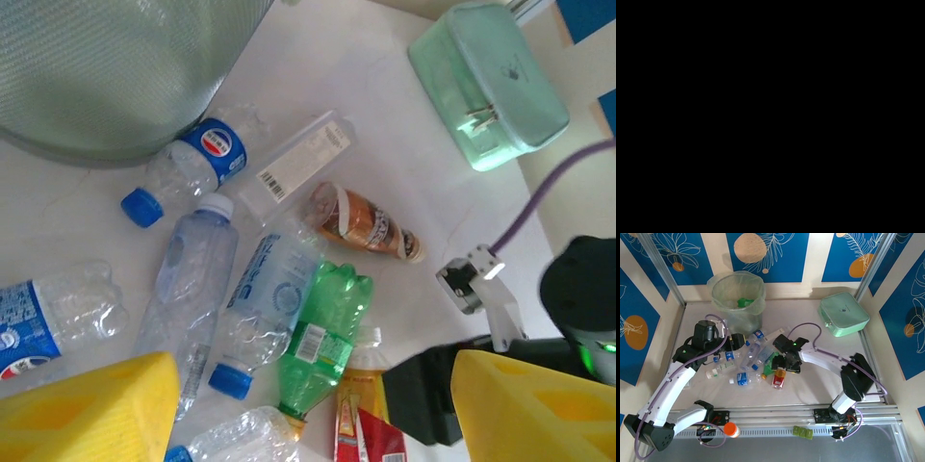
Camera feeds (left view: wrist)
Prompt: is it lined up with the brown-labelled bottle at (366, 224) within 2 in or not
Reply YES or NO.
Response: NO.

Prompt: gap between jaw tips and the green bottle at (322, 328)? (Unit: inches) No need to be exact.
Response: 10 in.

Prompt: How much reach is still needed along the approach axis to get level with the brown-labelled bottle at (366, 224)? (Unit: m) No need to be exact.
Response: 0.29 m.

